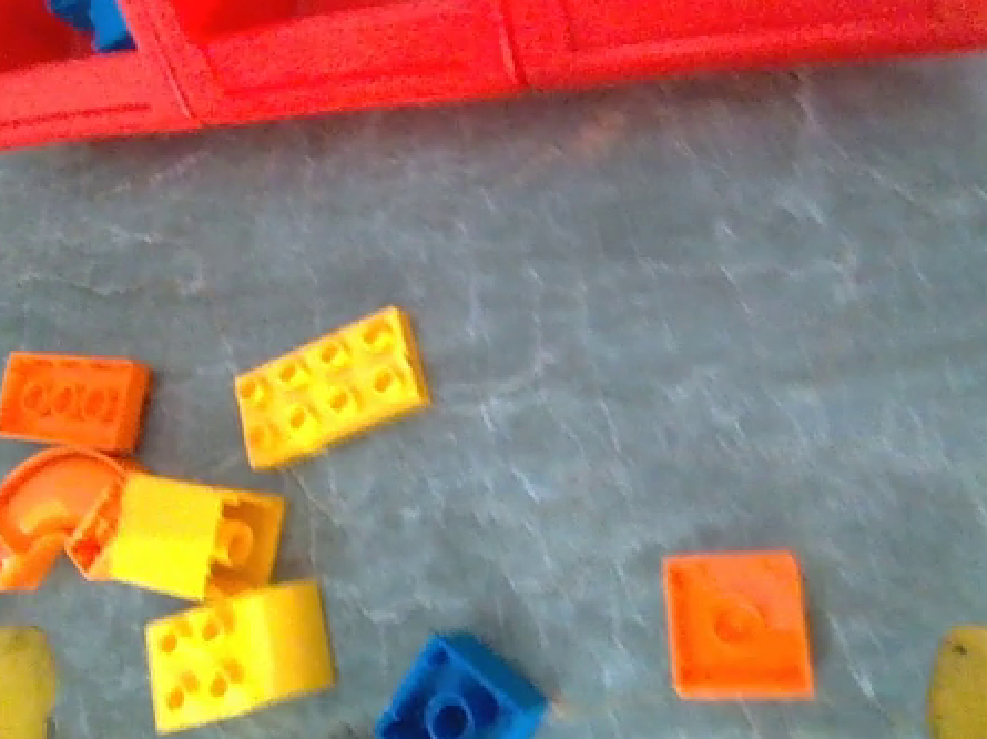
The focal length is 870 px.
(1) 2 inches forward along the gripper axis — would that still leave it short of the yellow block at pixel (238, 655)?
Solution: yep
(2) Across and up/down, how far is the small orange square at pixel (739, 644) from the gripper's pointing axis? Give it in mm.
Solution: You'd move 59 millimeters to the right and 83 millimeters down.
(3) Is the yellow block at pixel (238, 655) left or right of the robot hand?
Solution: Left, judging by the image.
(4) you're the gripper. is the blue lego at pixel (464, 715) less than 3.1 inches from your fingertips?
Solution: nope
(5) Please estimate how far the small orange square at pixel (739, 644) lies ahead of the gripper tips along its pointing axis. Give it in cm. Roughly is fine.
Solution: 9 centimeters or so.
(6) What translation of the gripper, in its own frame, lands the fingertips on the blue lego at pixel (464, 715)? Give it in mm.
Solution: Measured from the fingertips in the tool frame, the blue lego at pixel (464, 715) lies 7 millimeters to the left, 115 millimeters down and 93 millimeters forward.
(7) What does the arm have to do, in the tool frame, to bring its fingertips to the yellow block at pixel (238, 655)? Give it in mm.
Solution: The TCP reaches the yellow block at pixel (238, 655) after a tool-frame translation of 74 millimeters to the left, 120 millimeters down and 119 millimeters forward.
